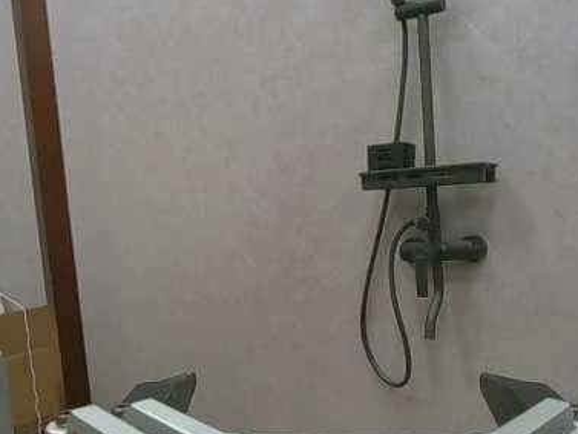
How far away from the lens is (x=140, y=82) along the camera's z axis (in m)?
1.572

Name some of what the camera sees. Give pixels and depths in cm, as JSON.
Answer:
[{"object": "shower fitting", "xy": [408, 137], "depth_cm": 112.9}]

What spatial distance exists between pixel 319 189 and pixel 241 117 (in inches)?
11.65

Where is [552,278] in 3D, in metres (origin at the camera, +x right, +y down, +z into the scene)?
(0.503, 0.117, 0.983)

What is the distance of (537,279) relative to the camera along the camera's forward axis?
1000 millimetres

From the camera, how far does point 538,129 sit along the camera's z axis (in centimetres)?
97.9

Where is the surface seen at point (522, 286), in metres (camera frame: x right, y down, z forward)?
(0.459, 0.135, 1.018)

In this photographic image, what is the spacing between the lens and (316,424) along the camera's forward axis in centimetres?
132.2

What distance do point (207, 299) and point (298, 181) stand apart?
1.486 feet

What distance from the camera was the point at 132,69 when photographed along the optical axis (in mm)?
1587

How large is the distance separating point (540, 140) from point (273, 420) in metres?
0.955

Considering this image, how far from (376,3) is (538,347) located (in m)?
0.787

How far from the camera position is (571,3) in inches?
36.75

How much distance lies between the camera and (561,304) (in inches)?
38.46

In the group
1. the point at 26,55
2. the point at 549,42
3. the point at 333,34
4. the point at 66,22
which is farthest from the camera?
the point at 66,22

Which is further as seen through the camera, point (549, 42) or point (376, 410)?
point (376, 410)

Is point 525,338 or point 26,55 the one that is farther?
point 525,338

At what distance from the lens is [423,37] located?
1052 millimetres
